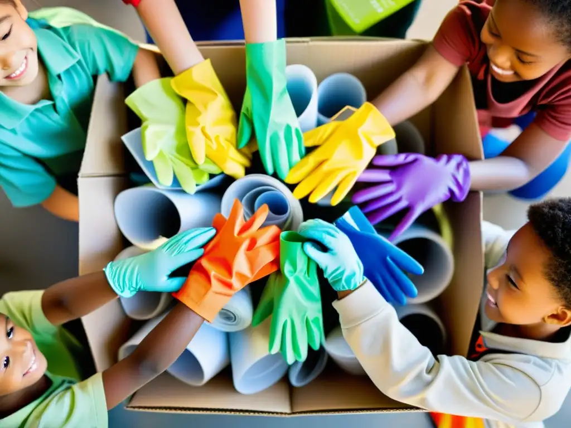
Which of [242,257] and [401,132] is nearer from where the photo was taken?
[242,257]

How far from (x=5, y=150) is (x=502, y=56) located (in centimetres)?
76

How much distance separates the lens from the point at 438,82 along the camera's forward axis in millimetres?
687

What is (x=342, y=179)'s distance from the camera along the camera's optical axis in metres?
0.64

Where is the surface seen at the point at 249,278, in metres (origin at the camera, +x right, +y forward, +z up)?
(-0.05, 0.59, -0.09)

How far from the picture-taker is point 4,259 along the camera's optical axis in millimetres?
1043

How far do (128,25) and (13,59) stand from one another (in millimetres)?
562

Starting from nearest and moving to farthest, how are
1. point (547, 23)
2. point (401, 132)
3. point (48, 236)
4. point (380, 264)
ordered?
point (547, 23)
point (380, 264)
point (401, 132)
point (48, 236)

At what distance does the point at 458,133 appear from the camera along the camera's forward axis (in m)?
0.70

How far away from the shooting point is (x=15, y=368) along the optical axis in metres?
0.60

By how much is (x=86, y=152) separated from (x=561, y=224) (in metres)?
0.67

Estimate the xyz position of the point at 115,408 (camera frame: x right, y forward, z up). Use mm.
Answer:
(-333, 856, -381)

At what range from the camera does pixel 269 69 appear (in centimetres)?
61

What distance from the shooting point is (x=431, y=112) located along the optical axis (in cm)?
81

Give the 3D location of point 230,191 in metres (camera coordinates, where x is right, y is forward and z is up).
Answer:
(-0.08, 0.65, 0.03)

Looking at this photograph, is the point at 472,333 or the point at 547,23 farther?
the point at 472,333

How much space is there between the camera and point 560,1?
1.66ft

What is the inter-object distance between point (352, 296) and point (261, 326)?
0.16 meters

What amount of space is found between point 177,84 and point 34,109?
0.22 metres

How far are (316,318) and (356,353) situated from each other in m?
0.08

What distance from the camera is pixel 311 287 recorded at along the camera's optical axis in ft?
2.02

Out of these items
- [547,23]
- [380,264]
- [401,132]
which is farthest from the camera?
[401,132]

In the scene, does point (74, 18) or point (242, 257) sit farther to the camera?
point (74, 18)
